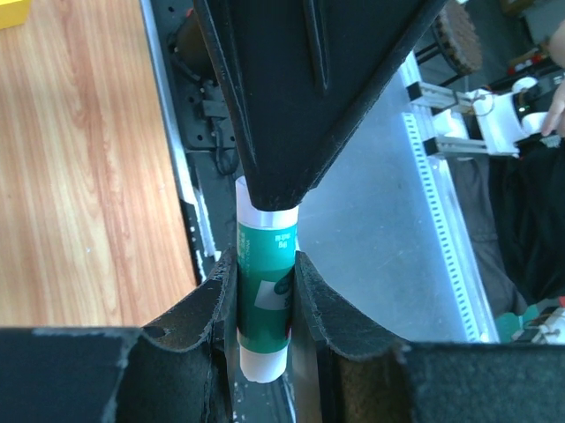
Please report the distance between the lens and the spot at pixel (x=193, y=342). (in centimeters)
Looks like 6.7 cm.
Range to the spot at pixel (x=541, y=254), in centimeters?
Somewhere near 89.5 cm.
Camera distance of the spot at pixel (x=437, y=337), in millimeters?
Around 582 mm.
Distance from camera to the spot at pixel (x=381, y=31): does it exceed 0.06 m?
yes
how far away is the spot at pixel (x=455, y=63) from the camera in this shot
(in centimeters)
Estimated at 159.8 cm.
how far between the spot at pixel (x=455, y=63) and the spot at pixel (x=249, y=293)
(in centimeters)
About 176.6 cm.
